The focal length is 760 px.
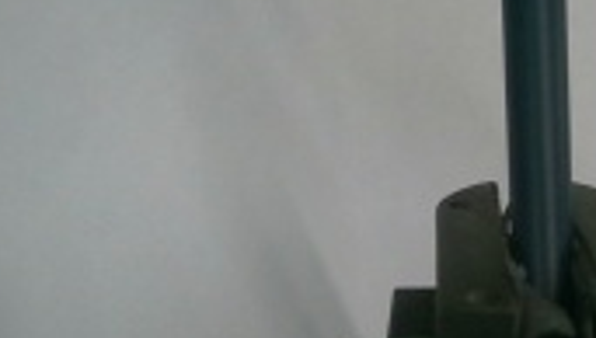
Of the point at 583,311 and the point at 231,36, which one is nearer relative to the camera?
the point at 583,311

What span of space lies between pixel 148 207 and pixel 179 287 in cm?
1.9

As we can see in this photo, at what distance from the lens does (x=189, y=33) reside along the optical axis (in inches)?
7.46

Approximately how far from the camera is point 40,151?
0.173m

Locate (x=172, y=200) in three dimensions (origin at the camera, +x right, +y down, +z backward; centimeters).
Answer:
(-2.5, 0.7, -16.9)

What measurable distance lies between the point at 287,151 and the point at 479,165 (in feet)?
0.147

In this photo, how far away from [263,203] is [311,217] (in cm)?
1.1

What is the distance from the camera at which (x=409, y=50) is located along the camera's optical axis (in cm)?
19.2

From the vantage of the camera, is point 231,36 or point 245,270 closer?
point 245,270

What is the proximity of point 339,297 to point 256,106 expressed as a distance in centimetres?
5.0

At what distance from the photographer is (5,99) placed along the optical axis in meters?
0.178

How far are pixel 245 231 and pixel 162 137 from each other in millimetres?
29

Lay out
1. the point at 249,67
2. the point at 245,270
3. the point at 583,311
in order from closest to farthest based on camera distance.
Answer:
the point at 583,311 < the point at 245,270 < the point at 249,67

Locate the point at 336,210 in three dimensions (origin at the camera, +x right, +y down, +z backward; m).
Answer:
(0.009, 0.009, -0.169)

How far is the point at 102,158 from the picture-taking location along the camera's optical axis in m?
0.173

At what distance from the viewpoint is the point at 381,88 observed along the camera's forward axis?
0.185 m

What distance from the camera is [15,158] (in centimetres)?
17.2

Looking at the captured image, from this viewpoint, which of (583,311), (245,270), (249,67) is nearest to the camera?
(583,311)

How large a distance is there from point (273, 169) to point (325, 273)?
27 mm

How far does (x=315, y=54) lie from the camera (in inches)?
7.44

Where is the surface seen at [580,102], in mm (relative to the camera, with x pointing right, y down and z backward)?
(73, -18, -187)

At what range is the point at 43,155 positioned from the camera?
0.566 feet
